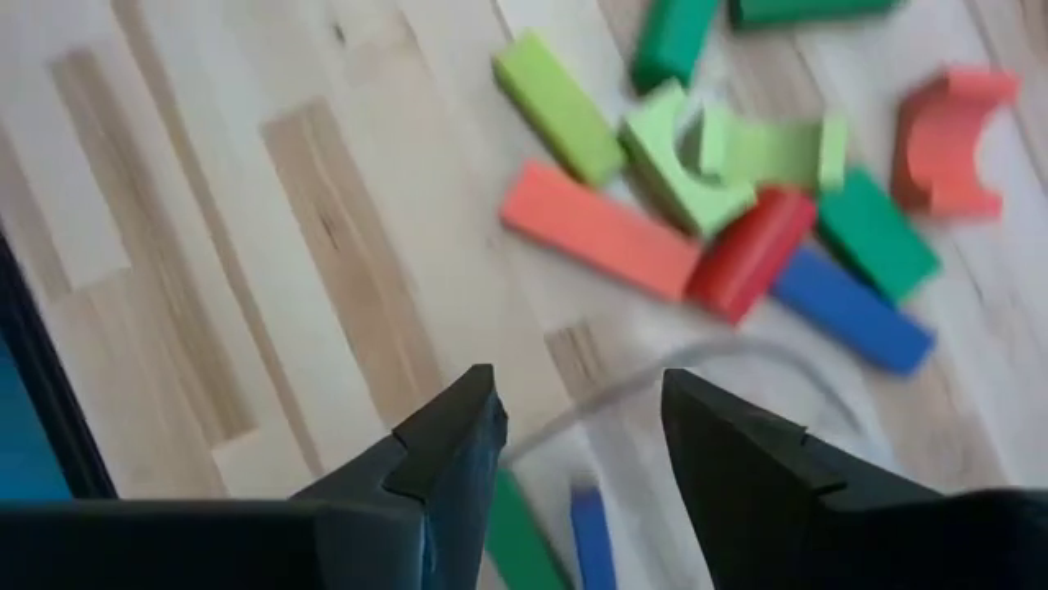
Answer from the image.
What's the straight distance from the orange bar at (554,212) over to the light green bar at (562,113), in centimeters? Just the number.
4.5

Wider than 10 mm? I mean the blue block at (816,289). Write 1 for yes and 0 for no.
1

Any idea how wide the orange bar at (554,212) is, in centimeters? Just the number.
2.9

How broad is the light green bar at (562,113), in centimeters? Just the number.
2.7

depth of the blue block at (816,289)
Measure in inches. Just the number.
9.3

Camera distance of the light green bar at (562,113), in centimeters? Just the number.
24.0

